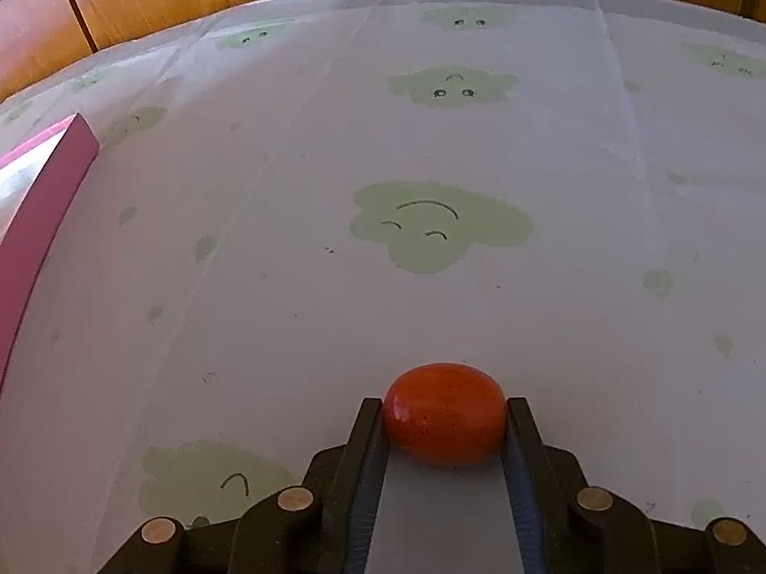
The width of the small red tomato seen at x=442, y=413 is 1.2 inches.
